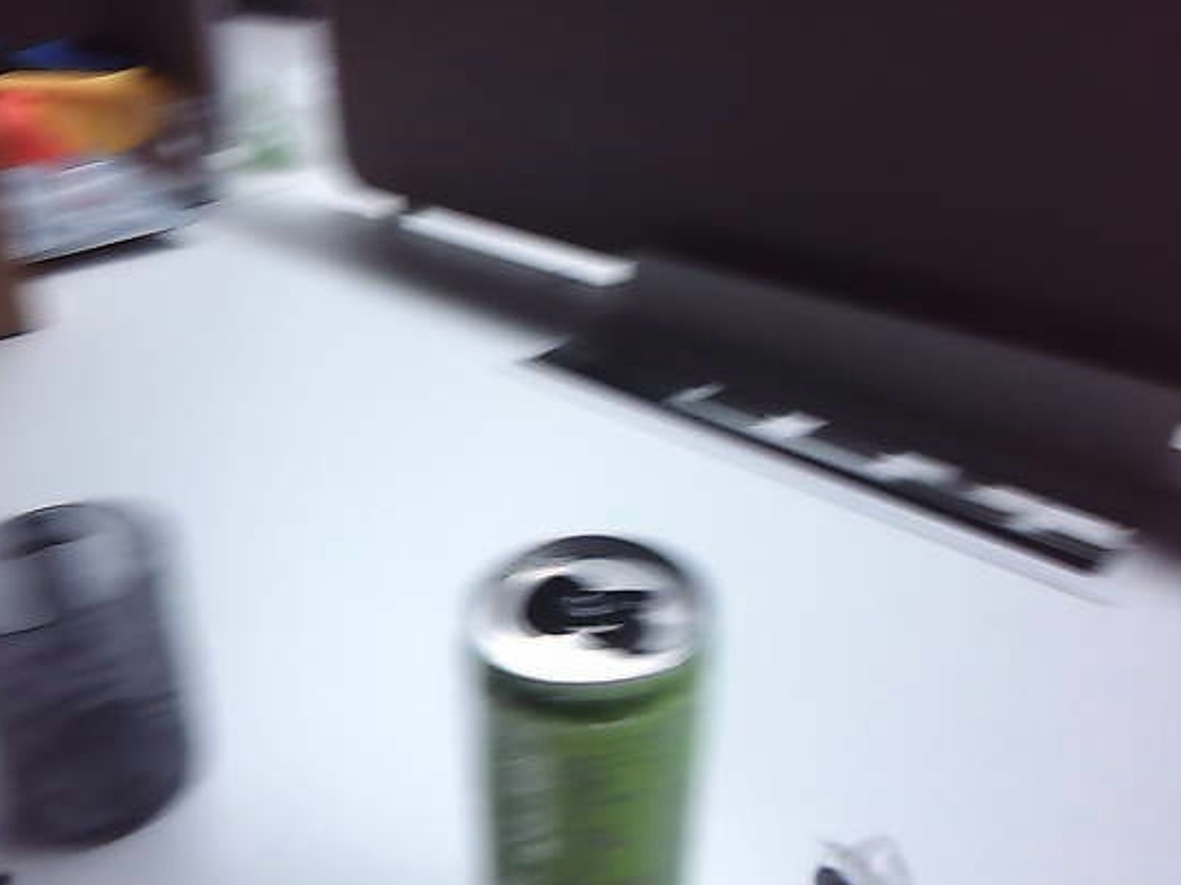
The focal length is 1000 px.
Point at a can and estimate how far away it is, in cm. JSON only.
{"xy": [585, 626], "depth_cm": 22.1}
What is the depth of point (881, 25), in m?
0.533
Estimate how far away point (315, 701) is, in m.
0.414
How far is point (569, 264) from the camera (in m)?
0.828
